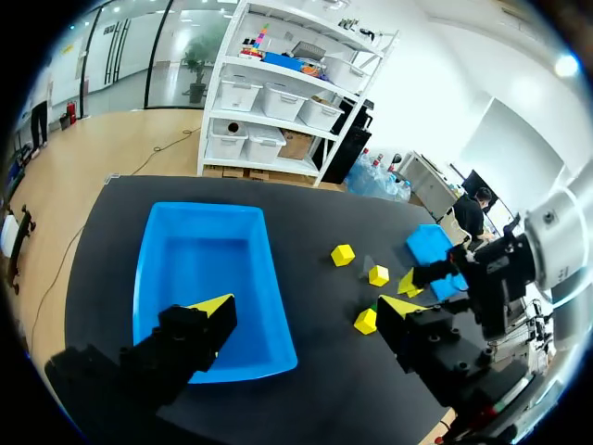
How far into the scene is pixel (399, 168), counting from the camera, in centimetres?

Close to 252.3 centimetres.

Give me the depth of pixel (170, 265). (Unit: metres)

I'd estimate 0.237 metres.

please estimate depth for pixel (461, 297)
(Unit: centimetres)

It's 49.4 centimetres away.

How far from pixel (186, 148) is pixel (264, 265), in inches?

Around 72.2 inches.

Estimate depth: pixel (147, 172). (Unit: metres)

I'd estimate 1.133 metres.

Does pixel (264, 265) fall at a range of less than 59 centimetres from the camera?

yes

